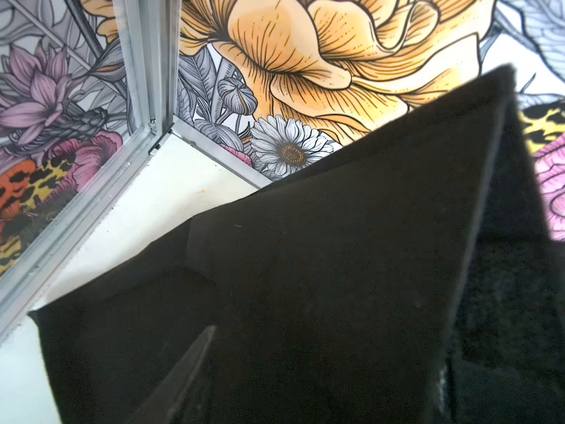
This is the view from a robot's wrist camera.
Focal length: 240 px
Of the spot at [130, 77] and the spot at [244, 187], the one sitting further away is the spot at [244, 187].
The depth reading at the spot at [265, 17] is 8.2in.
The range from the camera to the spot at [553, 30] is 5.7in.
